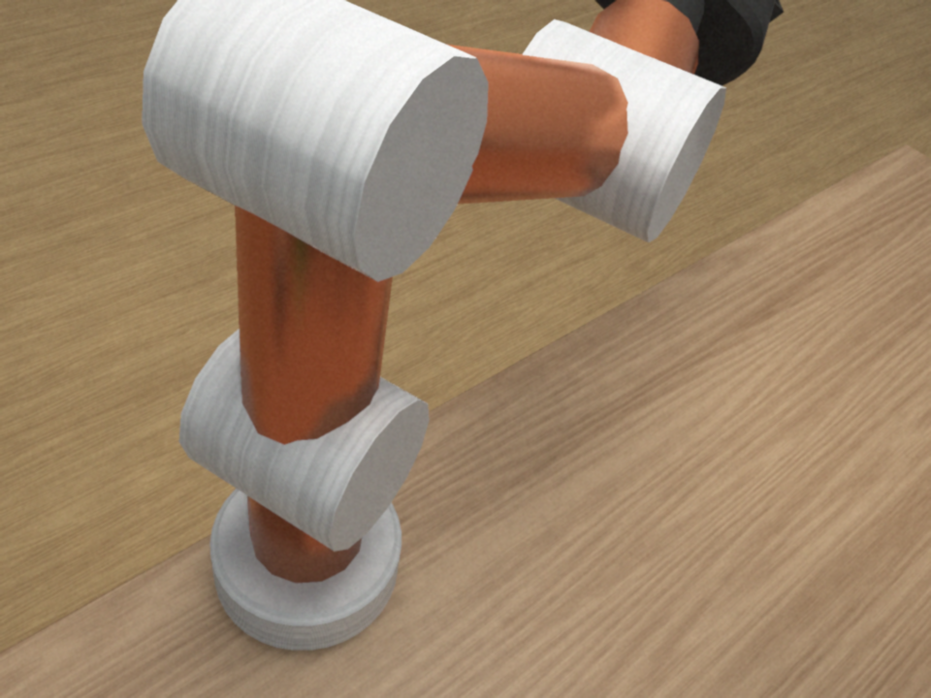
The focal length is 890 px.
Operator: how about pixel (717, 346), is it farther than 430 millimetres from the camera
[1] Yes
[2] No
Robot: 1
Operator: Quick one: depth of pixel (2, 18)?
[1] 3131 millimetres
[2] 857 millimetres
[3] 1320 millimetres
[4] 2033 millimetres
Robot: 4
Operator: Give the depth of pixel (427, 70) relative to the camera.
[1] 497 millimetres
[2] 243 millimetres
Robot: 2
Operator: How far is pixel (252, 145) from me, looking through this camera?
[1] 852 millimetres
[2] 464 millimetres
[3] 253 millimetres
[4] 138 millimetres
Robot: 3
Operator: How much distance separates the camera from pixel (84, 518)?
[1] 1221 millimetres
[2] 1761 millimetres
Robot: 1
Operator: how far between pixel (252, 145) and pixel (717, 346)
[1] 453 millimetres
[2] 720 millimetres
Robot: 1
